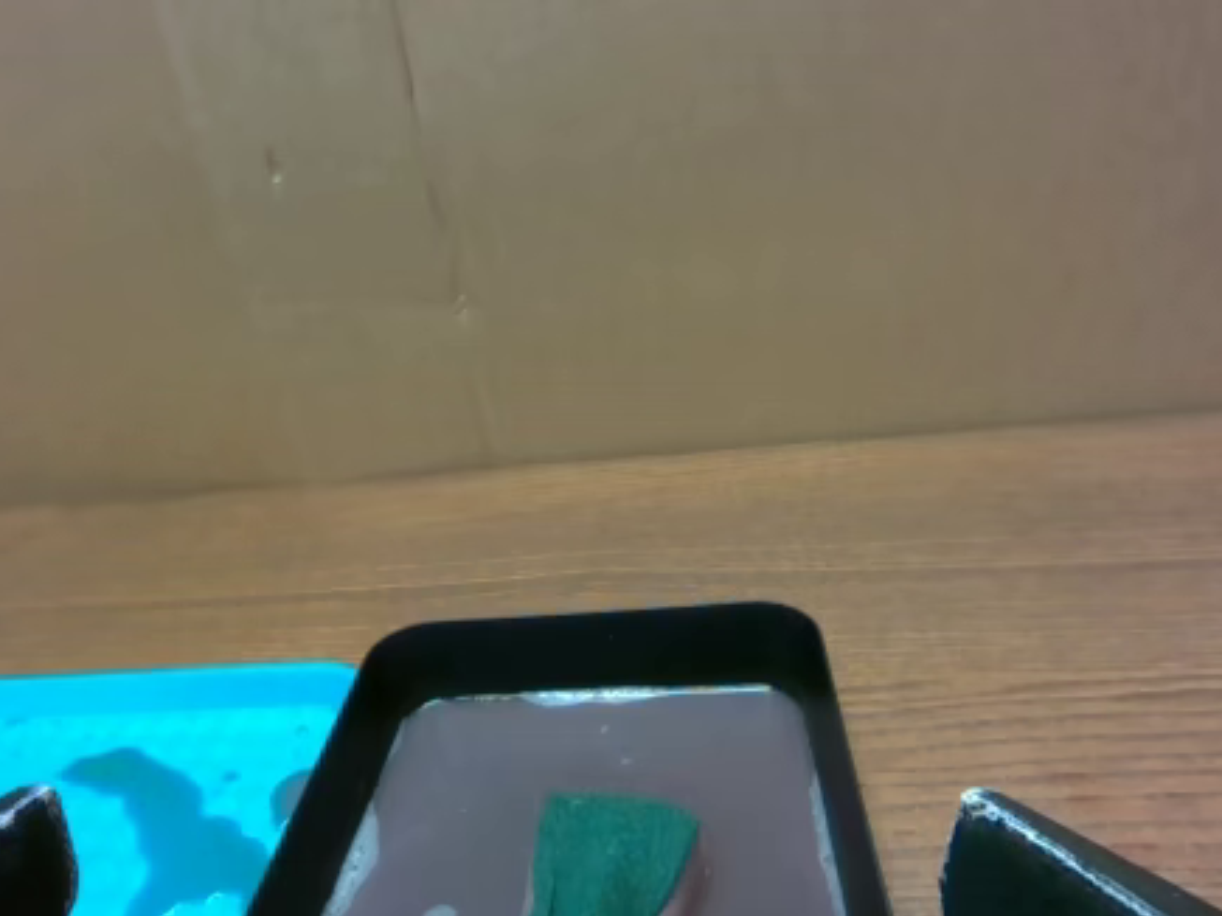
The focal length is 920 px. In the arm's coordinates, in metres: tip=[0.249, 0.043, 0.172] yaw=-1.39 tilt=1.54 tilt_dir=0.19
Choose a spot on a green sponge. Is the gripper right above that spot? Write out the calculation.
Green sponge: pixel (613, 841)
Spot straight below the gripper: below the picture
Error right in the picture ~ 0.007 m
Error up in the picture ~ 0.144 m
Picture right, in the arm's axes = (cos(yaw), sin(yaw)) = (cos(-1.39), sin(-1.39)) = (0.180, -0.984)
Picture up, in the arm's axes = (-sin(yaw), cos(yaw)) = (0.984, 0.180)
Move = error right * picture right + error up * picture up = 0.007 * (0.180, -0.984) + 0.144 * (0.984, 0.180) = (0.143, 0.019) m
Target = tip + move = (0.249, 0.043) + (0.143, 0.019) = (0.392, 0.062) m
Length of the move = sqrt(0.143**2 + 0.019**2) = 0.144 m
Lined up (within 0.02 m)? 0.144 >= 0.02, so no
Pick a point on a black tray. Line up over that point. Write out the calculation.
Black tray: pixel (731, 644)
Spot straight below the gripper: below the picture
Error right in the picture ~ 0.065 m
Error up in the picture ~ 0.246 m
Picture right, in the arm's axes = (cos(yaw), sin(yaw)) = (cos(-1.39), sin(-1.39)) = (0.180, -0.984)
Picture up, in the arm's axes = (-sin(yaw), cos(yaw)) = (0.984, 0.180)
Move = error right * picture right + error up * picture up = 0.065 * (0.180, -0.984) + 0.246 * (0.984, 0.180) = (0.254, -0.020) m
Target = tip + move = (0.249, 0.043) + (0.254, -0.020) = (0.503, 0.023) m
Length of the move = sqrt(0.254**2 + (-0.020)**2) = 0.255 m
Lined up before the move (within 0.02 m)? 0.255 >= 0.02, so no
